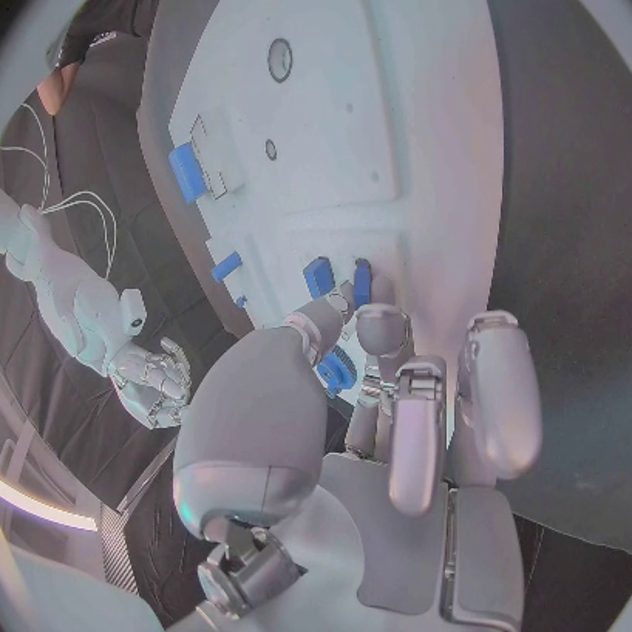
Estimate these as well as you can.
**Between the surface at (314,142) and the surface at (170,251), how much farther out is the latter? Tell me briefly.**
Depth difference is 89.2 centimetres.

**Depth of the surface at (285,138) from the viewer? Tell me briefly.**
The surface at (285,138) sits about 12.2 centimetres away.

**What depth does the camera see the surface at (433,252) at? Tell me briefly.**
Its depth is about 9.6 centimetres.

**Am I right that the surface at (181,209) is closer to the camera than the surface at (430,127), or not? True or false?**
false

